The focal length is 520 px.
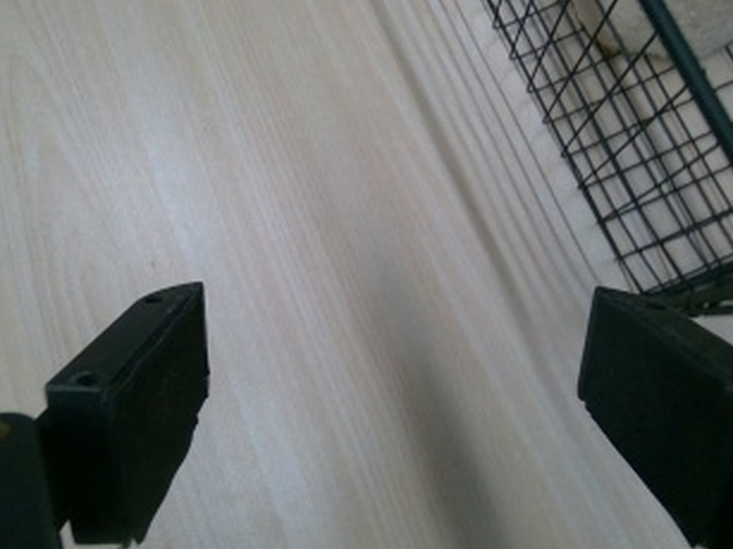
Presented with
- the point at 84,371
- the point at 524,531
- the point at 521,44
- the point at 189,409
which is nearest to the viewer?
the point at 84,371

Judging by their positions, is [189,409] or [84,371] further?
[189,409]

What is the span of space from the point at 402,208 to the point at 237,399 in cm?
8.8

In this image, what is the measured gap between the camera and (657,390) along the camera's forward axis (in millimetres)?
81

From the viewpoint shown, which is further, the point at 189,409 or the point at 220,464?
the point at 220,464

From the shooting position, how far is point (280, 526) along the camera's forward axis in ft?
0.560

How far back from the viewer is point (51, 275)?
0.188 metres

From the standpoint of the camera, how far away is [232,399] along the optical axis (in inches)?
6.99

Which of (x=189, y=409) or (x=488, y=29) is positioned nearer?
(x=189, y=409)

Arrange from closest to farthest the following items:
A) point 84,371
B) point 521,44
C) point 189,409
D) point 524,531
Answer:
point 84,371, point 189,409, point 524,531, point 521,44

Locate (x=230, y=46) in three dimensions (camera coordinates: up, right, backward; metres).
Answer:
(0.088, -0.052, -0.196)

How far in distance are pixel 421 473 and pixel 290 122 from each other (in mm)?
131

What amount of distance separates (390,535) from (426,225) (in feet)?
0.340

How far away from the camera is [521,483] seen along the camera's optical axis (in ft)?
0.552

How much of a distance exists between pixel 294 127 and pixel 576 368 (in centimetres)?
12.8

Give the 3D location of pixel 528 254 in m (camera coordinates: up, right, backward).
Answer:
(0.007, 0.055, -0.178)

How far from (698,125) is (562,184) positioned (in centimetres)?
4.9

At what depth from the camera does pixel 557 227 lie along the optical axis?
0.586 ft

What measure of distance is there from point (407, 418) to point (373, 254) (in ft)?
0.186

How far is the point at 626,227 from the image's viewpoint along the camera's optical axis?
17.6cm

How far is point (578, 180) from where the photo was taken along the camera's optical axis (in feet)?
0.589

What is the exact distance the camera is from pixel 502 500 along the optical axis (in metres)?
0.168

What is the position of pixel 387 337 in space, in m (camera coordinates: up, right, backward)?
(-0.021, 0.007, -0.177)
